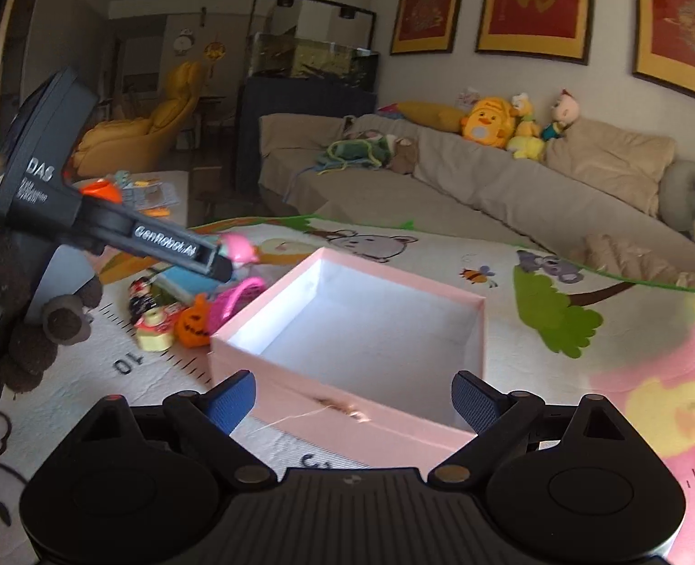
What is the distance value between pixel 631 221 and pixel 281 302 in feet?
3.360

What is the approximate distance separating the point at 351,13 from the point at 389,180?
1785 mm

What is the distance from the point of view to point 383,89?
225.4cm

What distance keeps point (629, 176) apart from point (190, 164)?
11.615 feet

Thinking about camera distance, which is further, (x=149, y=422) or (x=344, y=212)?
(x=344, y=212)

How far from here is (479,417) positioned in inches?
4.11

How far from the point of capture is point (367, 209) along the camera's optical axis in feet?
3.575

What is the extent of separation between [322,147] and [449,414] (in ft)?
6.677

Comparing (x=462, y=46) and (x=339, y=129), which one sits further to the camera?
(x=339, y=129)

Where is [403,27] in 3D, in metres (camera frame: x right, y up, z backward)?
(0.392, 1.833, -1.915)

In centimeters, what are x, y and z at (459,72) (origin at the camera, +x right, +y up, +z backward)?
(62.5, 119.8, -158.6)

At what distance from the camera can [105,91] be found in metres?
3.664

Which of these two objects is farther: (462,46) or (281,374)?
(462,46)

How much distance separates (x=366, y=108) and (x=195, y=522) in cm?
262.9

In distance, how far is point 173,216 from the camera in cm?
89.3

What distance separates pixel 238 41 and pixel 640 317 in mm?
5707

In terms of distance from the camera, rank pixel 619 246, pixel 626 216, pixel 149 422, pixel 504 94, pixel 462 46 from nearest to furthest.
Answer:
pixel 149 422, pixel 619 246, pixel 626 216, pixel 504 94, pixel 462 46

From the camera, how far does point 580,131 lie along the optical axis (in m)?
0.941

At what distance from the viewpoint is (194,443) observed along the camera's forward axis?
6.4 cm

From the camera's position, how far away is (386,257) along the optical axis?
72.8 centimetres

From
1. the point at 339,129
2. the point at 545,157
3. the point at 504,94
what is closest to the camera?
the point at 545,157

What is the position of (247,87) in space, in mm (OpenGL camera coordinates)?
(-661, 1292, -1916)

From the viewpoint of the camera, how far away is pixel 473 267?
655mm
